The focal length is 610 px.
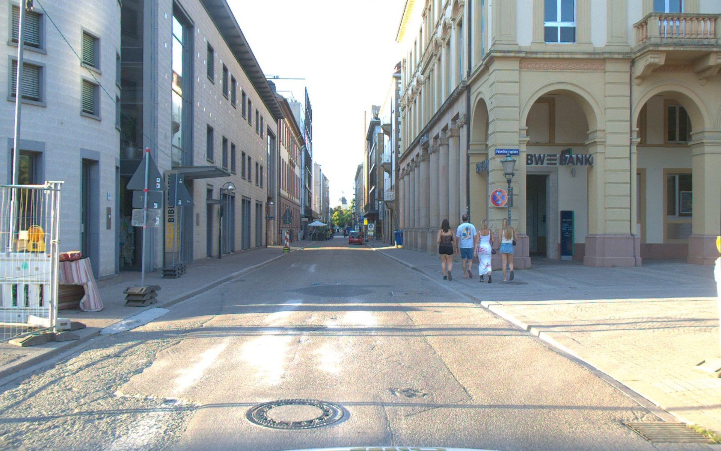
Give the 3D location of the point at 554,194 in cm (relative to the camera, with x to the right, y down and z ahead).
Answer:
(780, -108, 2517)

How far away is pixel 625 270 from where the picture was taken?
1870 cm

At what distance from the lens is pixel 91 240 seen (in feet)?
53.8

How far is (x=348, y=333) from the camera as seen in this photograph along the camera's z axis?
8.57 m

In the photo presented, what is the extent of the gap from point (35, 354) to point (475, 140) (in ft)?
65.4

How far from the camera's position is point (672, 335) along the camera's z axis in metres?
8.05

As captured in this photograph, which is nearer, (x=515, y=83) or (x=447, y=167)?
(x=515, y=83)

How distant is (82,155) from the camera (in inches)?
617

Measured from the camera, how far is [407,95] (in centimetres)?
4722

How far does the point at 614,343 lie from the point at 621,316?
84.2 inches

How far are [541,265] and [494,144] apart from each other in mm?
4402

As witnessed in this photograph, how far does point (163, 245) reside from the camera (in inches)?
823

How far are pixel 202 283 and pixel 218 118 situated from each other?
1526cm

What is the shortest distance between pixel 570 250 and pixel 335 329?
18.3 meters

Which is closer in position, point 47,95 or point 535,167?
point 47,95

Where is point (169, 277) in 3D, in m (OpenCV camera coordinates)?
(-5.82, 1.58, 17.98)

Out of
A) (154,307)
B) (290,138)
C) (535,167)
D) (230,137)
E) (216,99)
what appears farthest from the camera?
(290,138)

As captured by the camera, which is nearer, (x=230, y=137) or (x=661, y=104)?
(x=661, y=104)

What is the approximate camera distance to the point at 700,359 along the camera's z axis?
21.7 feet

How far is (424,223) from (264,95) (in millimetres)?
17488

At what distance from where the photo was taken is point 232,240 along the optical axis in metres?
35.0

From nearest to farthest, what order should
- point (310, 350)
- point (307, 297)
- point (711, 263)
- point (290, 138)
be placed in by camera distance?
point (310, 350), point (307, 297), point (711, 263), point (290, 138)

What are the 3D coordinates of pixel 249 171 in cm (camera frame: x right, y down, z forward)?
(-793, -323, 4098)
